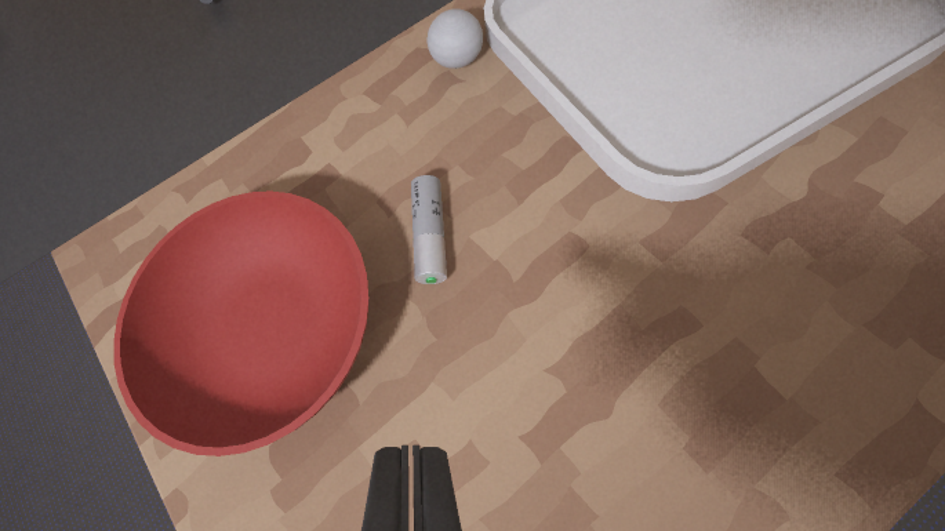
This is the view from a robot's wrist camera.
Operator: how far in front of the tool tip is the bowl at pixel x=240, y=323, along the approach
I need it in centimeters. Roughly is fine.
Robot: 13 centimeters
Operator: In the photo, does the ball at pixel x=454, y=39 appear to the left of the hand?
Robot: Nope
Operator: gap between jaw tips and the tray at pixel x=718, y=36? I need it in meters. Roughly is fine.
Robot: 0.26 meters
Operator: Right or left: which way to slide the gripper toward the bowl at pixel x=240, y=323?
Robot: Left
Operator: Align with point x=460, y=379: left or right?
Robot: Right
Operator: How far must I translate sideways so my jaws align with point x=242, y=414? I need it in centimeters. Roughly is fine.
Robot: Left by 7 centimeters
